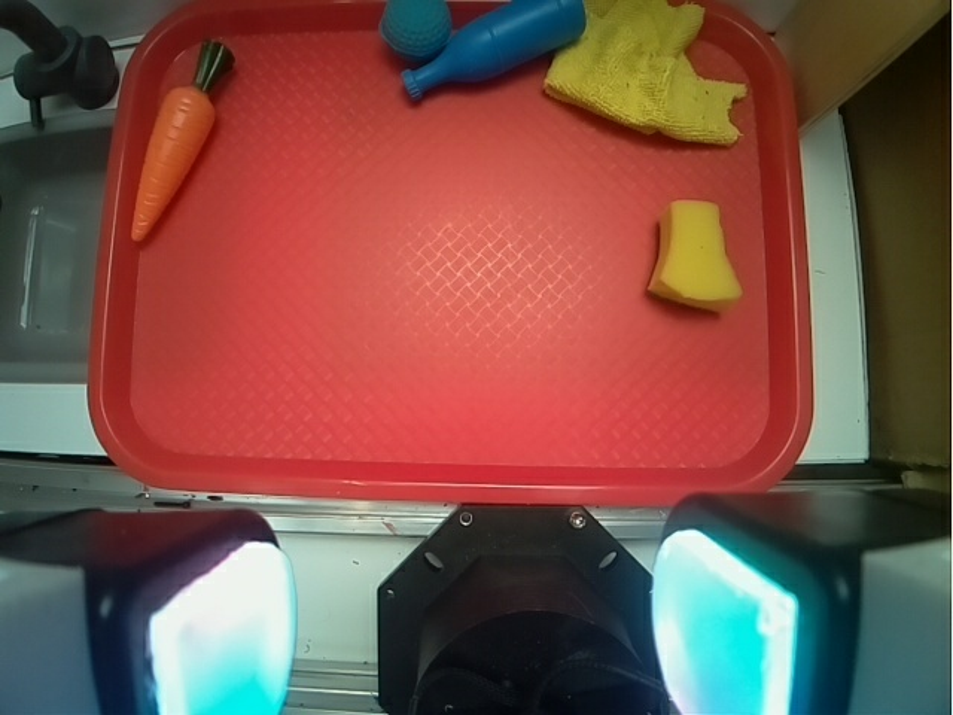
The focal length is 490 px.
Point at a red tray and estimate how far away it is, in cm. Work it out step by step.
Pixel: (447, 477)
Edges: (100, 253), (804, 253)
Apparent size = 804 - 100 = 704 px
Actual size ~ 42.9 cm
Distance from the camera = focal length * actual size / apparent size = 490 * 42.9 / 704 = 29.9 cm
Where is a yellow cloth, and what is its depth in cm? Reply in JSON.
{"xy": [645, 72], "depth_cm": 28.7}
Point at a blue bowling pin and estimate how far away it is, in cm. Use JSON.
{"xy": [495, 42], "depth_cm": 28.0}
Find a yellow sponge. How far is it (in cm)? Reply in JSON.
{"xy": [693, 256], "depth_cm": 27.5}
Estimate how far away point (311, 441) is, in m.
0.294
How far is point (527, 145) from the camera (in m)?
0.305
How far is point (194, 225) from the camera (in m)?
0.304
